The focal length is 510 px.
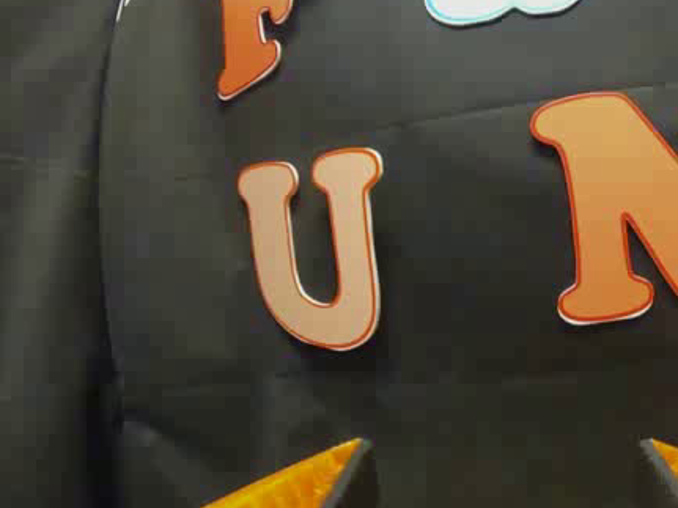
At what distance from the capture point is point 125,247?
0.881 m

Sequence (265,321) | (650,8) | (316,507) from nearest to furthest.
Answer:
(316,507) → (650,8) → (265,321)

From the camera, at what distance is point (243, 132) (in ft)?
2.694

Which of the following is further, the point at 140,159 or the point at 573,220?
the point at 140,159

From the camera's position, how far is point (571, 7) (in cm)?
56.1

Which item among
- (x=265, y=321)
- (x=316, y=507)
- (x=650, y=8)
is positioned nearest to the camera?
(x=316, y=507)

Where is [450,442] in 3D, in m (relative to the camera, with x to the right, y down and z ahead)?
(0.141, 0.306, 0.658)

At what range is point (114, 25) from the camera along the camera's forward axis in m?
1.000

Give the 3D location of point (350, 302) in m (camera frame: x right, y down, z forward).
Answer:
(0.014, 0.077, 0.709)

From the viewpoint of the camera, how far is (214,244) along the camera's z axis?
82.8cm

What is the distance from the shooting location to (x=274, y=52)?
2.619 feet

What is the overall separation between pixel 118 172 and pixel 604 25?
87.4 cm

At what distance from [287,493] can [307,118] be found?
27.74 inches

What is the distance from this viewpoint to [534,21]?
0.588m

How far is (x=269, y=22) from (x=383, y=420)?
76.6 centimetres

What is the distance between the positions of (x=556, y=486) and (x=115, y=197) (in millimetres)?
924

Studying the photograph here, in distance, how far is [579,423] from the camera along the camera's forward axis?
0.592 meters

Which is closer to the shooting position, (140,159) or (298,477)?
(298,477)

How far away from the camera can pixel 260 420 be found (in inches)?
31.31

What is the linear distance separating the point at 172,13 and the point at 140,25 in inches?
3.41

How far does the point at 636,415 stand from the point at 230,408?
2.075 ft

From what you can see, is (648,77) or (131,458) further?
(131,458)

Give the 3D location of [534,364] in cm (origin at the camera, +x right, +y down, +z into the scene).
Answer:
(24.7, 16.8, 60.9)
